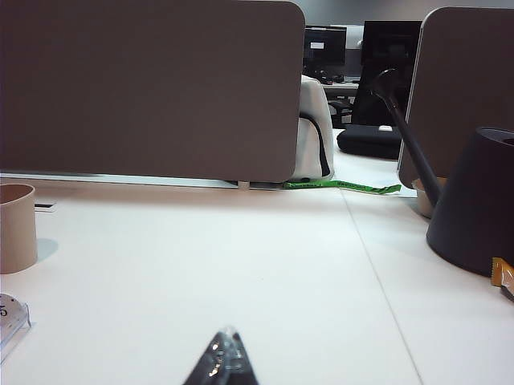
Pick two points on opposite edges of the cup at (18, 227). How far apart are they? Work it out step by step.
Real size ~ 10.9 cm
Opposite edges: (18, 184), (18, 271)
Apparent size = 271 - 184 = 87 px
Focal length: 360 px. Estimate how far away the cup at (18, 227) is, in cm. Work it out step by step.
Distance from the camera = focal length * real size / apparent size = 360 * 10.9 / 87 = 45.1 cm
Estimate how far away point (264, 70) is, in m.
0.65
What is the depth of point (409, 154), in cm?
67.8
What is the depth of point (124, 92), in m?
0.67
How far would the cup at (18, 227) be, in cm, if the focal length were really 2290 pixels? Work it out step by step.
Distance from the camera = focal length * real size / apparent size = 2290 * 10.9 / 87 = 286.9 cm
